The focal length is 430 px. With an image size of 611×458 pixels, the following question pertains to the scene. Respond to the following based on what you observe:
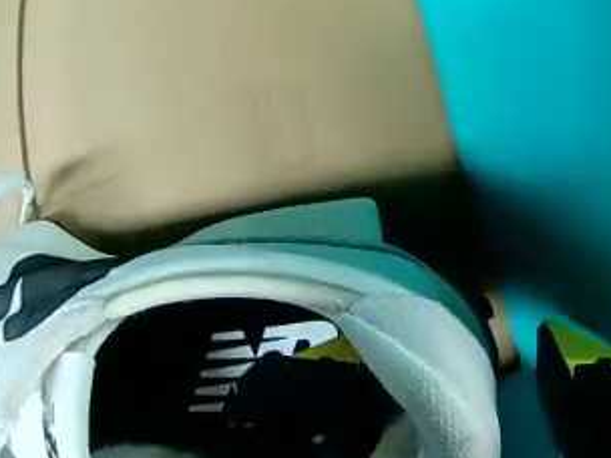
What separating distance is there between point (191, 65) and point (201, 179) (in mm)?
49

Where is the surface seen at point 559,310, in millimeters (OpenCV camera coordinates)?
(87, 32, 129)

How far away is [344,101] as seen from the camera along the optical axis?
17.4 centimetres

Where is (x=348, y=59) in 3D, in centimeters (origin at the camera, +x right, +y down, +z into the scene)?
(1.6, -7.2, 17.2)

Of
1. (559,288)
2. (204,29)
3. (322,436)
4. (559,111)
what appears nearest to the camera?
(322,436)

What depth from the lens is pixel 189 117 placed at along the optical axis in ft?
0.577

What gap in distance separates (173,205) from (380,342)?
12.8 cm

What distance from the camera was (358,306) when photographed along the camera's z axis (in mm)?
83

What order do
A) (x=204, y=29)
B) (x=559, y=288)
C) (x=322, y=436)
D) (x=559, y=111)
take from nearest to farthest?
(x=322, y=436) < (x=559, y=111) < (x=559, y=288) < (x=204, y=29)

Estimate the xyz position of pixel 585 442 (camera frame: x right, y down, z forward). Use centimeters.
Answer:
(4.6, 4.2, 5.8)

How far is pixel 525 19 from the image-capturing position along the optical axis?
0.095 m

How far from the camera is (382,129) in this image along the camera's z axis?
17.5cm

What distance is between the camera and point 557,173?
105 mm

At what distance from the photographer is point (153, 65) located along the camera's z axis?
17.4 centimetres

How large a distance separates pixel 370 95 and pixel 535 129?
0.265 feet

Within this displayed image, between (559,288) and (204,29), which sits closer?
(559,288)

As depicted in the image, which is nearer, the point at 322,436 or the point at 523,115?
the point at 322,436

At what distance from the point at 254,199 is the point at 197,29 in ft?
0.260

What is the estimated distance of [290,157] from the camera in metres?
0.177

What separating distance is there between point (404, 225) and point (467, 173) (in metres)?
0.036

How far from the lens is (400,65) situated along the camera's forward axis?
0.172 m

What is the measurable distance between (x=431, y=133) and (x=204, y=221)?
0.107 m

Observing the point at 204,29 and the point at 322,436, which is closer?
the point at 322,436
